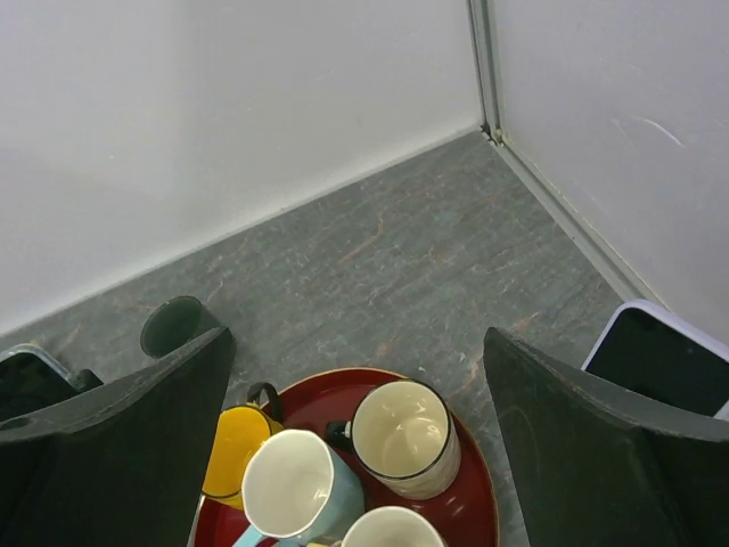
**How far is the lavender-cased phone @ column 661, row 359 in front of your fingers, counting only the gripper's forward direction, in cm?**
5 cm

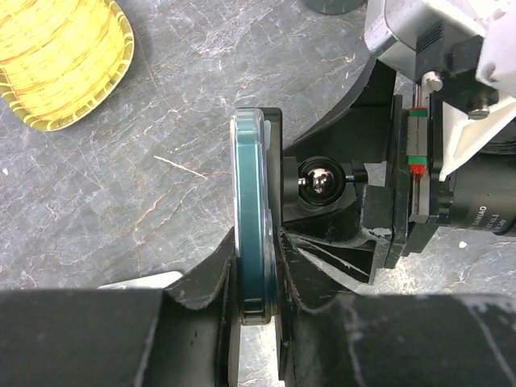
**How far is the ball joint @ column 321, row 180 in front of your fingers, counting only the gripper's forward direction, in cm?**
3 cm

